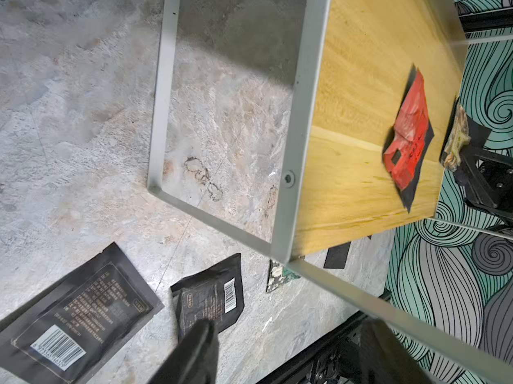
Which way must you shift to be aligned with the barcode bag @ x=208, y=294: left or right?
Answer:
left
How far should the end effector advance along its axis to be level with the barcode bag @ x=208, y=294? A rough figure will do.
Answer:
~15 cm
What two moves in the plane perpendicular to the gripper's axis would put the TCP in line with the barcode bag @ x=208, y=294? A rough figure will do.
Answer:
9 cm left, 15 cm down
